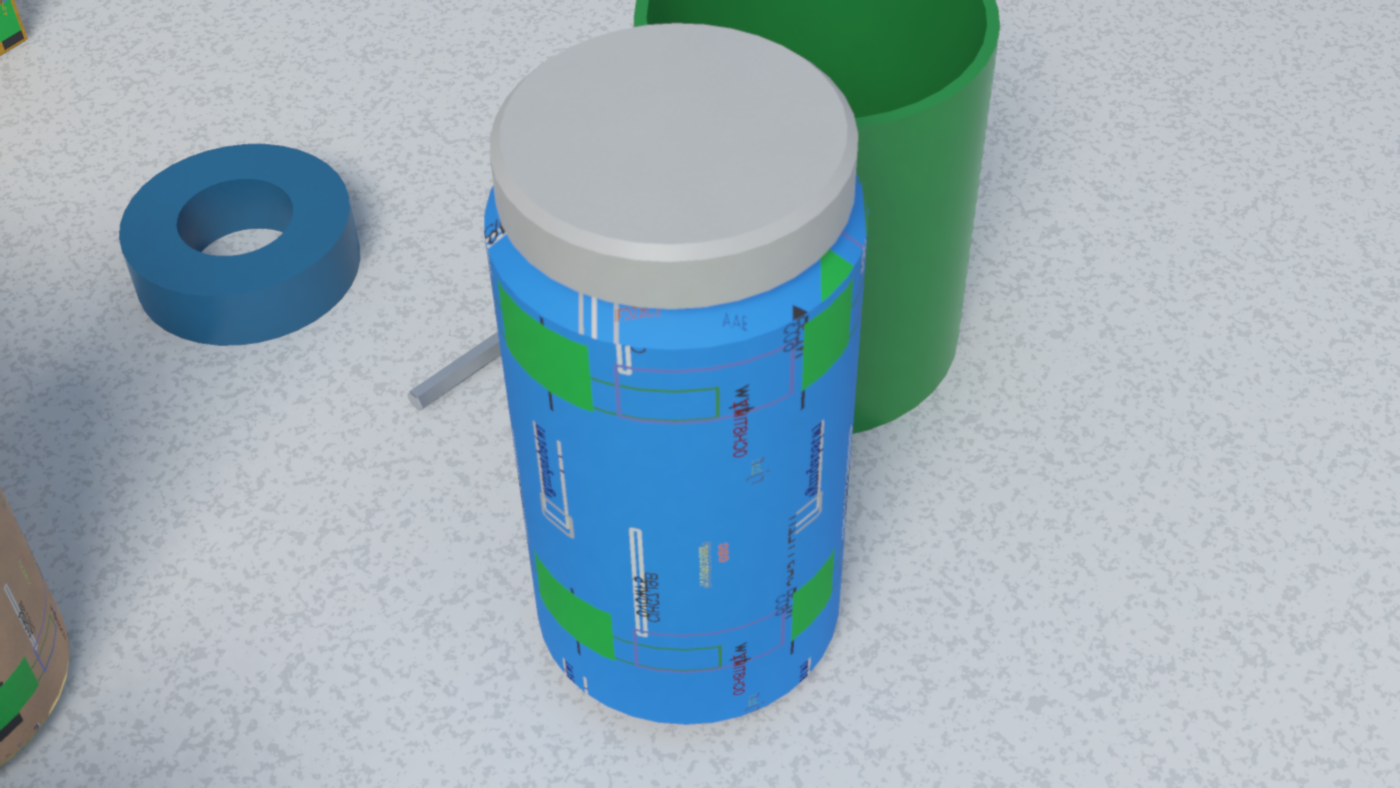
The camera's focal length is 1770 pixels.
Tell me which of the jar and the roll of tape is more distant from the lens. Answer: roll of tape
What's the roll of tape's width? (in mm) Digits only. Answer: 61
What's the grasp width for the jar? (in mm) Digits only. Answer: 68
